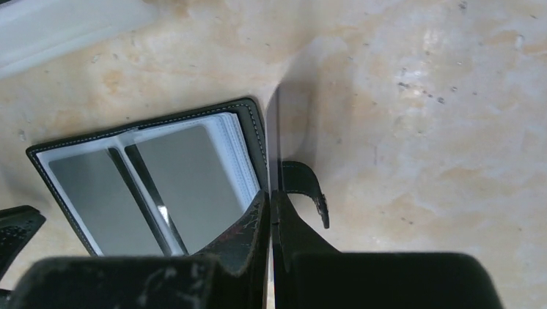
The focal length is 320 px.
Prompt: Please tell me the depth of the spot at 466,223 as seen from the camera. [inches]
Response: 7.2 in

Prompt: Can you tell how far the spot at 545,167 is from the camera, in inches?
Response: 6.3 in

Prompt: Estimate depth: the spot at 334,12. [inches]
Response: 5.7 in

Prompt: Can you see whether the spot at 323,163 or the spot at 292,34 is farther from the camera?
Response: The spot at 323,163

Prompt: From where this photo was taken, how far away is the spot at 541,85, in inches?
Response: 5.6 in

Prompt: Estimate the distance from the camera to the spot at 477,91. [inches]
Response: 5.9 in

Prompt: Measure the spot at 292,34 to the spot at 323,163, straight line. [inches]
Response: 2.8 in

